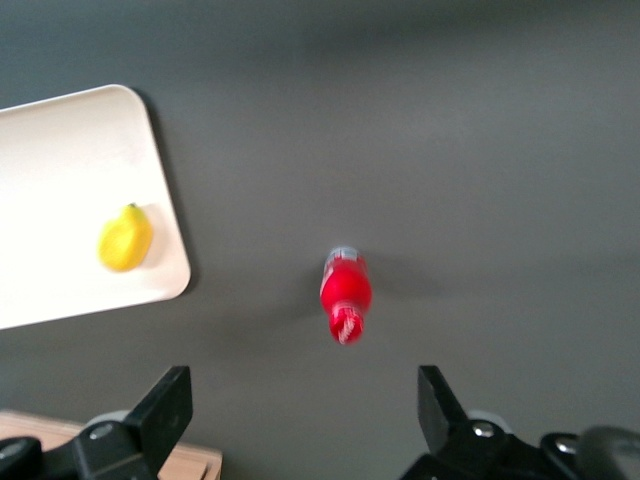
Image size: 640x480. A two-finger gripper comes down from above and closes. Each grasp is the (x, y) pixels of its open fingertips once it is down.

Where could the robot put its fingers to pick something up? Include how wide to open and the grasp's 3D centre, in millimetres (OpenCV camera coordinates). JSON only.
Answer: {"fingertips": [[315, 288], [380, 332]], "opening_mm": 74, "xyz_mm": [22, 65, 358]}

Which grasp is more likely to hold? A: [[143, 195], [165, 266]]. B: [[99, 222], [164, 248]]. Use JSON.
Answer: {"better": "B", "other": "slips"}

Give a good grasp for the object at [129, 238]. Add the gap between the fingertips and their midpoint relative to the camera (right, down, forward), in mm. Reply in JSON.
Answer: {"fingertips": [[105, 219], [155, 260]], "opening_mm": 77, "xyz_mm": [-239, -1, 472]}

